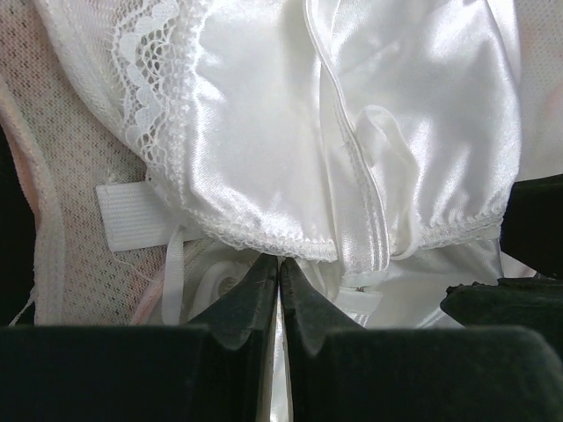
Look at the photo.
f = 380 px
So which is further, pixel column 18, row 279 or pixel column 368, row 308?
pixel column 368, row 308
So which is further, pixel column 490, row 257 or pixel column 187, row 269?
pixel column 490, row 257
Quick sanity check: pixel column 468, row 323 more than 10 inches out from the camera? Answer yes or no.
no
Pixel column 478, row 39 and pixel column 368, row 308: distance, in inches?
approx. 4.6 inches
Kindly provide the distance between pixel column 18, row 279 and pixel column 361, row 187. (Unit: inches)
approx. 4.8 inches
